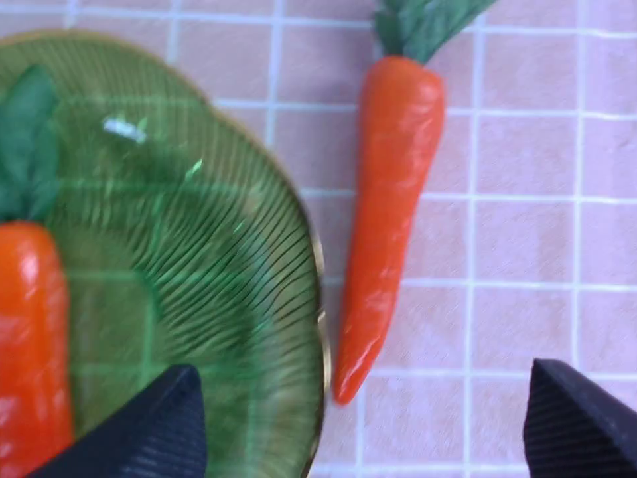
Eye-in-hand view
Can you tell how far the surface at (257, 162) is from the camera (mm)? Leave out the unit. 241
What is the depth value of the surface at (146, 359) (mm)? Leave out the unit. 271
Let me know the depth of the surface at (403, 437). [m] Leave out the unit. 0.266
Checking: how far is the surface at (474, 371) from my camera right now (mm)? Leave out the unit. 270
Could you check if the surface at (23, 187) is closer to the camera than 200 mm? No.
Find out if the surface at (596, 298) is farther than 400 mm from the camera No.
